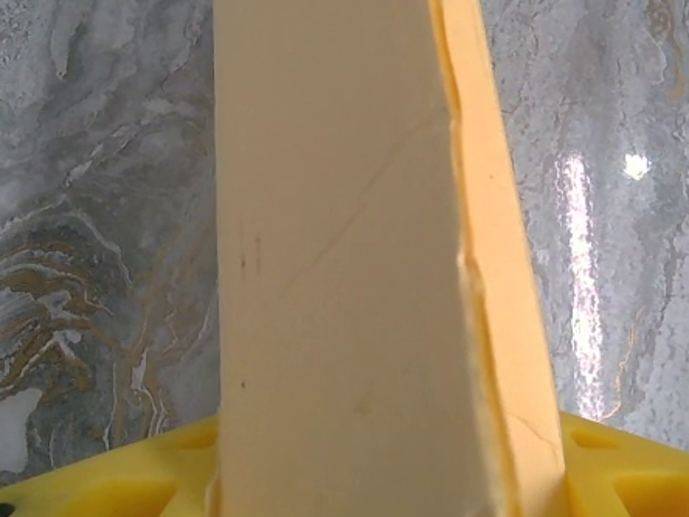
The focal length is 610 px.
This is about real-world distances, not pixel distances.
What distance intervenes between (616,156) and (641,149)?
10mm

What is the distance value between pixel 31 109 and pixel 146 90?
3.6 centimetres

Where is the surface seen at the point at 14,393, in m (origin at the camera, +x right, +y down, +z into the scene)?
(-0.091, 0.037, 0.176)

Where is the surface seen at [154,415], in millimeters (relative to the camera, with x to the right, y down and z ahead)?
(-53, 44, 177)

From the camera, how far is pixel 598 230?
20.0cm

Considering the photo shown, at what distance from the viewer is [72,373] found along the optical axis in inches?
7.02

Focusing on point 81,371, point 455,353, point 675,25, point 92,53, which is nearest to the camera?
point 455,353

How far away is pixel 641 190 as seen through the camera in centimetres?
20.5

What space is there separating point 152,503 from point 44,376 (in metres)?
0.12

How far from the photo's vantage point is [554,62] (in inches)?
8.51

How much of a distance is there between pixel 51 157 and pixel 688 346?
0.695ft

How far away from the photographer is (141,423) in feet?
0.58

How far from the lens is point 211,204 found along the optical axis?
0.635 feet

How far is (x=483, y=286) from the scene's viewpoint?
0.06m

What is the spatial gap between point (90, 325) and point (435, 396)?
148 mm

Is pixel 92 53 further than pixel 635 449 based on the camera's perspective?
Yes

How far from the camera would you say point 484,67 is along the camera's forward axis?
7.3 cm

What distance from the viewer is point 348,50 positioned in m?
0.07

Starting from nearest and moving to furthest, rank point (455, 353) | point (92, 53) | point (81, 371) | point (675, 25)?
point (455, 353), point (81, 371), point (92, 53), point (675, 25)

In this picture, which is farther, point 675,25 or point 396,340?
point 675,25

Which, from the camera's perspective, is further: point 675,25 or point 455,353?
point 675,25

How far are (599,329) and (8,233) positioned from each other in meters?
0.18

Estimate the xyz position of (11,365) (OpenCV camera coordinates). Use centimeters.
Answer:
(-9.3, 3.0, 17.8)
